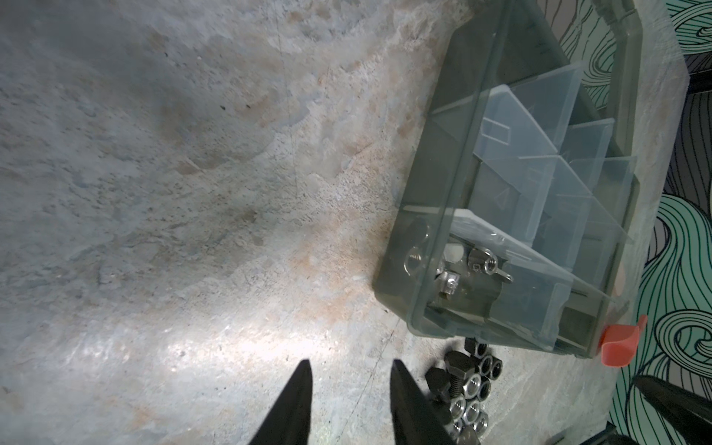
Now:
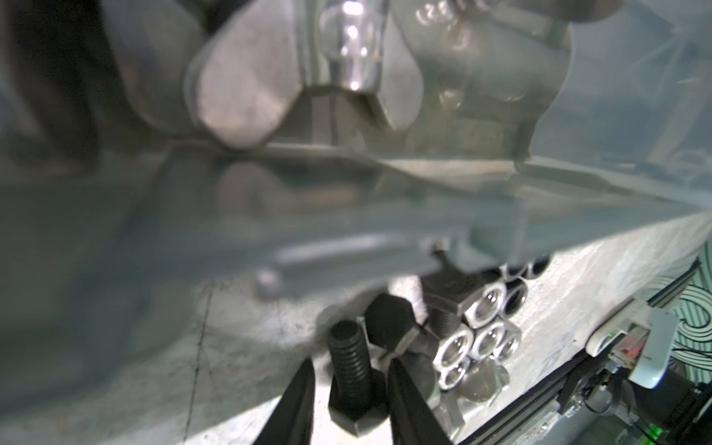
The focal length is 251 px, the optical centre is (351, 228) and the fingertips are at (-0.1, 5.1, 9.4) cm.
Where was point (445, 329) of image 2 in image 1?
[455, 391]
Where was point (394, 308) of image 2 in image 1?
[439, 369]
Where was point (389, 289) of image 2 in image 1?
[436, 365]
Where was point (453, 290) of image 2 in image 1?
[463, 366]
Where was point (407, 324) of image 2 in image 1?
[446, 377]
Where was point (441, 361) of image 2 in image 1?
[452, 411]
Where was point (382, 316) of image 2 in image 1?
[433, 375]
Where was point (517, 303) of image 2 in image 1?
[486, 394]
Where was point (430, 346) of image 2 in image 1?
[449, 400]
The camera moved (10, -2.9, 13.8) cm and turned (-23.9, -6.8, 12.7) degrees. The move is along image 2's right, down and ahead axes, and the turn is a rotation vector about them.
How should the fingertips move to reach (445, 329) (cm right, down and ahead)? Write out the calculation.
In image 1: (455, 391)
Lens distortion: small, but non-square pixels can throw off triangulation
Depth by eye ≈ 10.7 cm
Right of the camera ≈ 4.1 cm
Down from the camera ≈ 4.0 cm
Offset = (right, down, depth) - fingertips = (4.1, 4.0, 10.7) - (-0.1, 5.1, 9.4) = (4.2, -1.1, 1.3) cm
Between the fingers? no
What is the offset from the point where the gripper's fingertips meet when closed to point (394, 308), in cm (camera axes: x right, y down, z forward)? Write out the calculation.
In image 1: (439, 369)
Lens distortion: small
Without the rotation = (439, 369) rotated by (23.9, 6.8, -12.7) degrees = (478, 233)
Disparity in x = 478 - 394 = 84 px
Pixels from centre = 478 - 351 = 127 px
Depth = (focal length * move right - pixels from centre * move ahead) / disparity = (251 * 10 - 127 * 13.8) / 84 = (2510 - 1752.6) / 84 = 757.4 / 84 = 9.0 cm
Right of the camera ≈ 1.6 cm
Down from the camera ≈ 2.7 cm
Offset = (right, down, depth) - fingertips = (1.6, 2.7, 9.0) - (-0.1, 5.1, 9.4) = (1.7, -2.4, -0.4) cm
Between the fingers? no
